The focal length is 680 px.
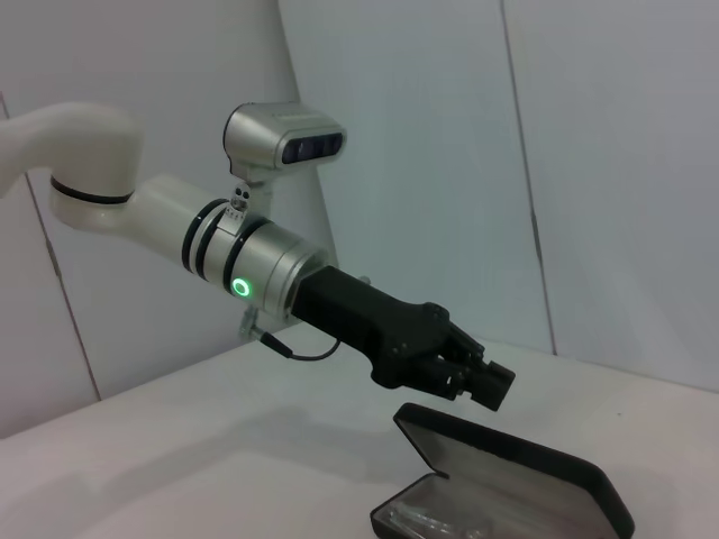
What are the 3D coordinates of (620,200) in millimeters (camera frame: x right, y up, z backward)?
(217, 61, -586)

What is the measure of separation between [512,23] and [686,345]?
32.1 centimetres

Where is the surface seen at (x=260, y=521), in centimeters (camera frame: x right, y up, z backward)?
(-8.3, -19.5, -53.4)

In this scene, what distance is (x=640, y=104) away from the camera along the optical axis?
21.36 inches

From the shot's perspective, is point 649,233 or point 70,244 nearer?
point 649,233

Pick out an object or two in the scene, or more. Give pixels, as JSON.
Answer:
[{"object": "case", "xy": [529, 471]}, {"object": "glasses", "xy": [433, 519]}]

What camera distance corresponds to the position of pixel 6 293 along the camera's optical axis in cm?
77.1

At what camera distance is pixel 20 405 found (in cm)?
79.6

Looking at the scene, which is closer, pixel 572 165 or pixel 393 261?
pixel 572 165

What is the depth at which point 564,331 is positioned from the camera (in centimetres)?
68.5

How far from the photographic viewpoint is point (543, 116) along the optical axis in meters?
0.622

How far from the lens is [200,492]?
0.588 meters

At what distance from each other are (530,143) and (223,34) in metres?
0.465

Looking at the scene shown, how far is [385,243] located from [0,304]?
0.455 m

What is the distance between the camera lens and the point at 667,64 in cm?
51.3

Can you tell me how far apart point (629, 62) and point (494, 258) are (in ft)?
0.832

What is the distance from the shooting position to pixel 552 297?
684 millimetres
